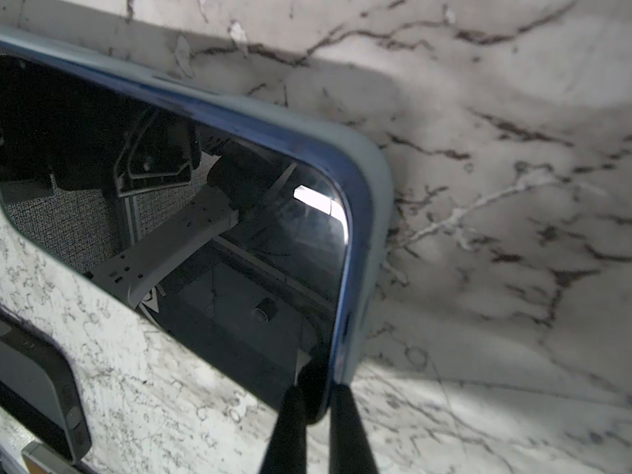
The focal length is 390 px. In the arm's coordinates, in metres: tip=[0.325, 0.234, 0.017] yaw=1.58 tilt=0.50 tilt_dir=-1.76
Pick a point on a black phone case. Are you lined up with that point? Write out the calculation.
Black phone case: at (30, 391)
Going straight down, the gripper lands at: (333, 376)
Offset right in the picture ~ -0.208 m
Offset up in the picture ~ -0.115 m
Picture right, in the arm's axes = (cos(yaw), sin(yaw)) = (cos(1.58), sin(1.58)) = (-0.009, 1.000)
Picture up, in the arm's axes = (-sin(yaw), cos(yaw)) = (-1.000, -0.009)
Move = offset right * picture right + offset up * picture up = -0.208 * (-0.009, 1.000) + (-0.115) * (-1.000, -0.009) = (0.117, -0.207) m
Target = tip + move = (0.325, 0.234) + (0.117, -0.207) = (0.442, 0.027) m
Distance to move = sqrt(0.117**2 + (-0.207)**2) = 0.238 m
Lined up (within 0.02 m)? 0.238 >= 0.02, so no
